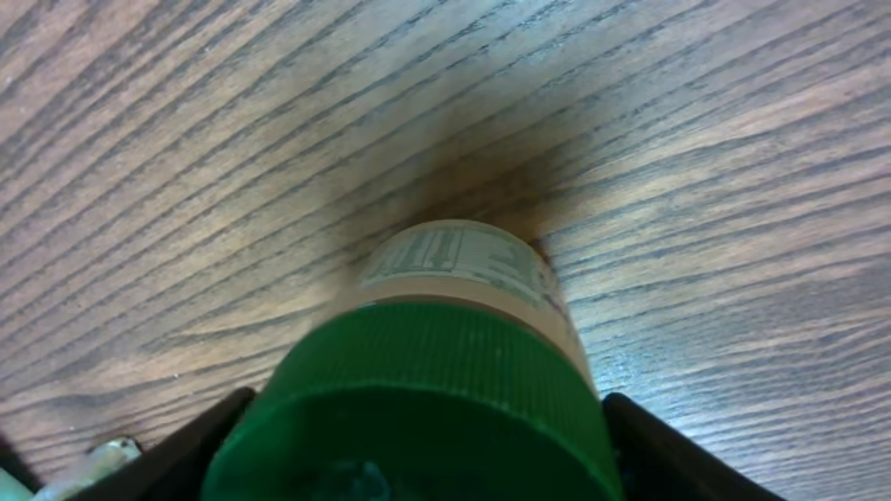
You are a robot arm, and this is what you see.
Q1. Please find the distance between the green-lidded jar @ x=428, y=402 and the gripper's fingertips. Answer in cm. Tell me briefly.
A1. From the fingertips, the distance to the green-lidded jar @ x=428, y=402 comes to 3.9 centimeters.

